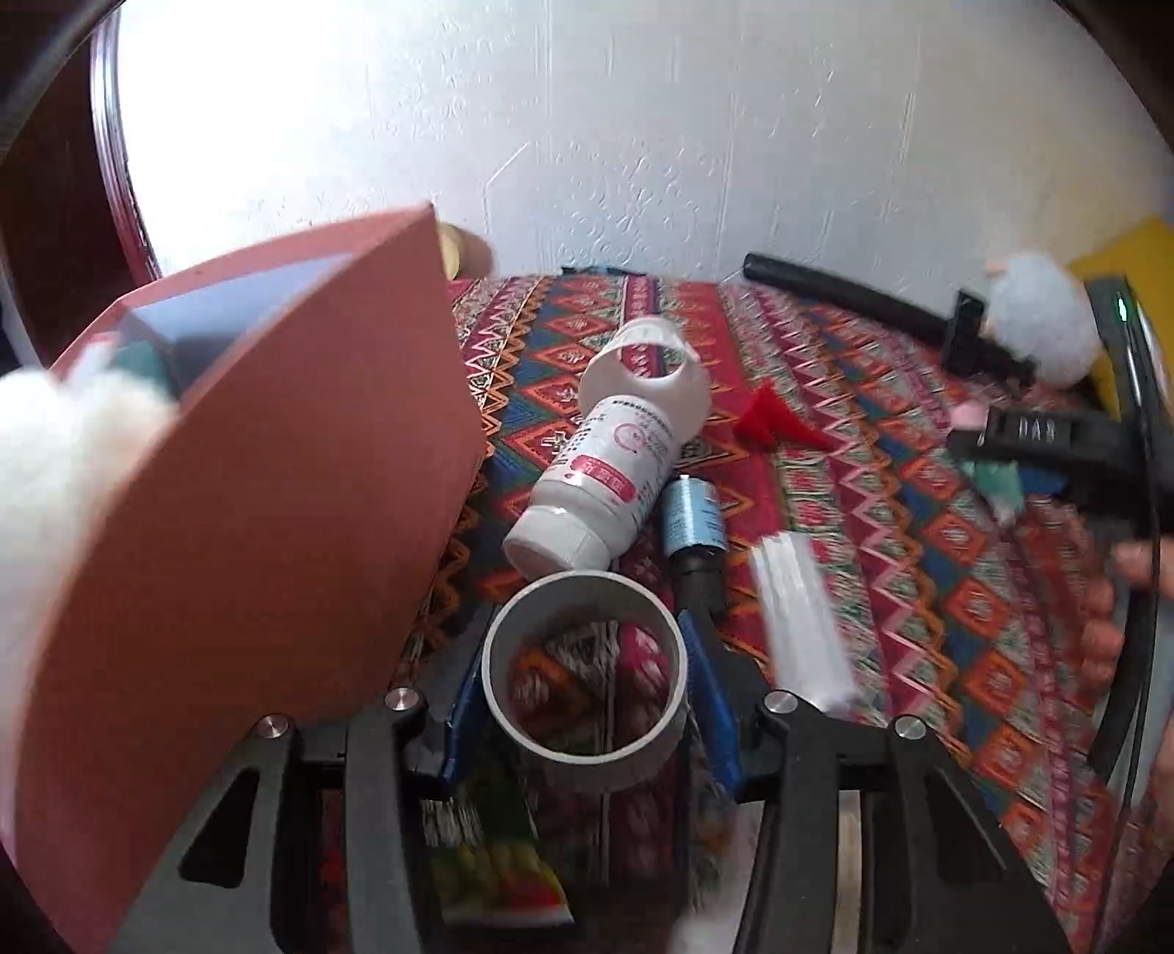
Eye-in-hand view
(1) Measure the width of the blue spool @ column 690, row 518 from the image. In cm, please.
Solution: 2.2
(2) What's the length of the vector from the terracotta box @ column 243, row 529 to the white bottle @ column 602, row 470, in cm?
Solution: 11.1
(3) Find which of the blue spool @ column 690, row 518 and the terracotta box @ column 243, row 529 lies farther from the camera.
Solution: blue spool
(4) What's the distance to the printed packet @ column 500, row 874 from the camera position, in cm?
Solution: 9.5
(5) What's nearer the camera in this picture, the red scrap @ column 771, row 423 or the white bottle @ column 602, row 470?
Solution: white bottle
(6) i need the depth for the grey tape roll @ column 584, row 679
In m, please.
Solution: 0.135
